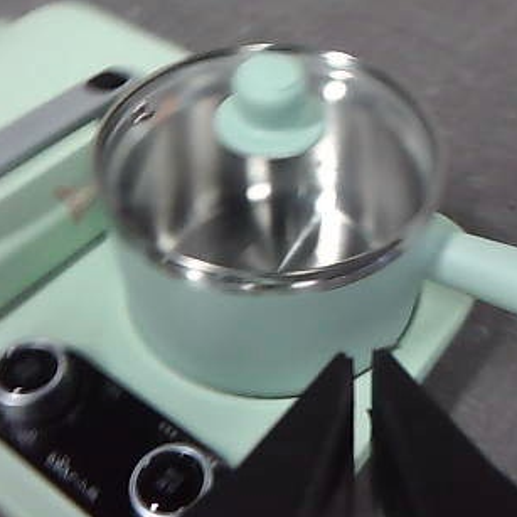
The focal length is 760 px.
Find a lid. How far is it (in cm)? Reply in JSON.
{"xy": [241, 197], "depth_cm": 38.9}
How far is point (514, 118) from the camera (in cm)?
61.4
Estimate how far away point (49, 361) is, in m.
0.34
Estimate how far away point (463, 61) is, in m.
0.67
